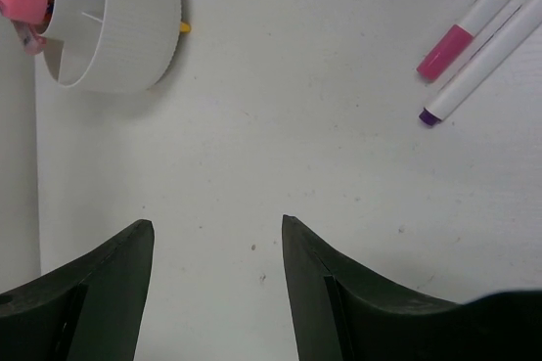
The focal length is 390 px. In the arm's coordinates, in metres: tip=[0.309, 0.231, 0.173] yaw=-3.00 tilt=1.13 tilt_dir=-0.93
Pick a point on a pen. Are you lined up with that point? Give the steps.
Pen: at (523, 22)
Spot straight below the gripper: (386, 209)
Gap right in the picture ≈ 0.078 m
Gap up in the picture ≈ 0.096 m
Picture right, in the arm's axes = (cos(yaw), sin(yaw)) = (cos(-3.00), sin(-3.00)) = (-0.990, -0.141)
Picture up, in the arm's axes = (-sin(yaw), cos(yaw)) = (0.141, -0.990)
Move = gap right · picture right + gap up · picture up = 0.078 · (-0.990, -0.141) + 0.096 · (0.141, -0.990) = (-0.064, -0.106) m
New position = tip + move = (0.309, 0.231) + (-0.064, -0.106) = (0.245, 0.125) m
Distance to move = √((-0.064)² + (-0.106)²) = 0.124 m
Lined up (within 0.02 m)? 0.124 ≥ 0.02, so no
